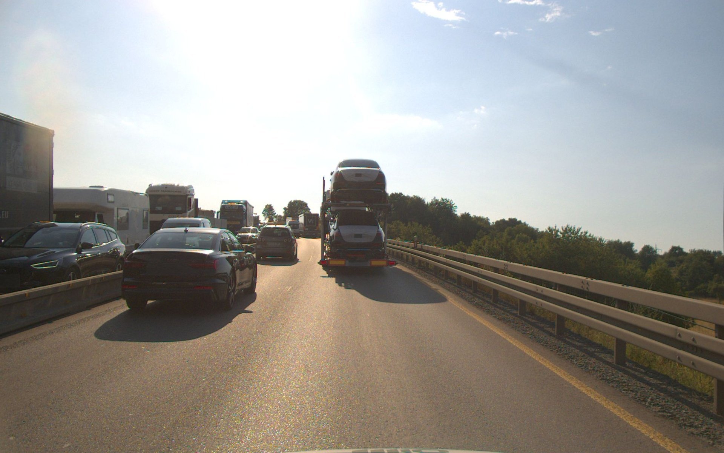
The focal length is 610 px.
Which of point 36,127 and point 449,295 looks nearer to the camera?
point 449,295

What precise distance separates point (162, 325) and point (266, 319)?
66.1 inches

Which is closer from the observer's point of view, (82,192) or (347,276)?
(347,276)

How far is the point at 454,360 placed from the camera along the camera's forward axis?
23.5 feet

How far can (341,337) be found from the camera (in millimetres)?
8476

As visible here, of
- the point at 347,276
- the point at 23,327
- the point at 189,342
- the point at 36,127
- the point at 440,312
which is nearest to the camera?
the point at 189,342

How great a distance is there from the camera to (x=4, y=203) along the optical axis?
587 inches

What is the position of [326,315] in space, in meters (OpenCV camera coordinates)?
(-0.73, 1.54, 10.66)

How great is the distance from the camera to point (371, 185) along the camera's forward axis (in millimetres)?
19681

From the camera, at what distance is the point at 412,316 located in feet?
34.7

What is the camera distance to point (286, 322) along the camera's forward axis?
969 cm

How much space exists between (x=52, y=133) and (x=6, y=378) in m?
13.3

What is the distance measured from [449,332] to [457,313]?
225 cm

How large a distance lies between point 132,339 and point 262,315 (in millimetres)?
2823

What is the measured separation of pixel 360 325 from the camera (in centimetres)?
954

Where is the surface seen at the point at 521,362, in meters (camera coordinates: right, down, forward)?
(1.77, 1.54, 7.02)

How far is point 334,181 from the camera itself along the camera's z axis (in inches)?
773

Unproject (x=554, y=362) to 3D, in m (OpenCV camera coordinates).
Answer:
(2.16, 1.54, 7.05)

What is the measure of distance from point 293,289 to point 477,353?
320 inches

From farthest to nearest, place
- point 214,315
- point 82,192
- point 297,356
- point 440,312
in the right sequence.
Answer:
point 82,192 > point 440,312 > point 214,315 > point 297,356

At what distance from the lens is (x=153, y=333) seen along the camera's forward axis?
858cm

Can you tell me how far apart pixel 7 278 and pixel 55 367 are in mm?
6187

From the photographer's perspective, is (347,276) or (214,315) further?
(347,276)
